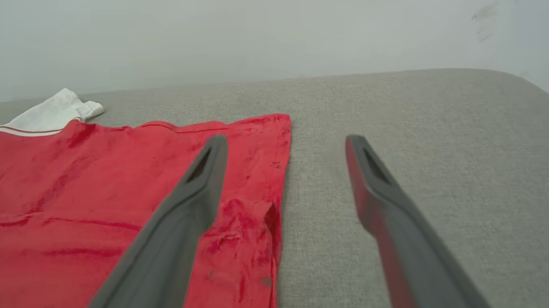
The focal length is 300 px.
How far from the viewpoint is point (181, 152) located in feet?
1.042

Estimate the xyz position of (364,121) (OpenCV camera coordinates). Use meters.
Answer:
(0.101, -0.036, 0.327)

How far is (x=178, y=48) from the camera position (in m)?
0.600

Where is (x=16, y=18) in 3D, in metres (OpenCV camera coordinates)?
(-0.531, -0.277, 0.584)

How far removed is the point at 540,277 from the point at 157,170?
1.046 feet

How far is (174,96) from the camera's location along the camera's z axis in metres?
0.438

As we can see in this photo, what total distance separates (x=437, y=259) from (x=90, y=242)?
0.832ft

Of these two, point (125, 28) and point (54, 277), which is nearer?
point (54, 277)

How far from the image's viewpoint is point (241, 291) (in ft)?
0.668

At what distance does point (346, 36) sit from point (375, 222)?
55.5 cm

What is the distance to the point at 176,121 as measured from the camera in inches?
14.63

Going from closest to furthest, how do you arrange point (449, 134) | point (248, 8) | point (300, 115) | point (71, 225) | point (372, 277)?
point (372, 277) < point (71, 225) < point (449, 134) < point (300, 115) < point (248, 8)

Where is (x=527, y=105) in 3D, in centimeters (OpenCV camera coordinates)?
(30.0, -5.7, 33.4)

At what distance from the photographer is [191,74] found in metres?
0.636

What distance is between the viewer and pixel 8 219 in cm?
26.7

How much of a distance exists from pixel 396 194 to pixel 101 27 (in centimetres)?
68.4

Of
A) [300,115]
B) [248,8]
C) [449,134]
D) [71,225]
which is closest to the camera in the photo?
[71,225]

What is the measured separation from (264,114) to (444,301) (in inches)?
12.41

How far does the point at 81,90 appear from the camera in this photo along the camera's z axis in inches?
26.95

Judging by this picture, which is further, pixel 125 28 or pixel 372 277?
pixel 125 28

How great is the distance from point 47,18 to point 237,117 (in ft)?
1.710

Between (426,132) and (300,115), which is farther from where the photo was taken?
(300,115)

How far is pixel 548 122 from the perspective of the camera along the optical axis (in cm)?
30.9
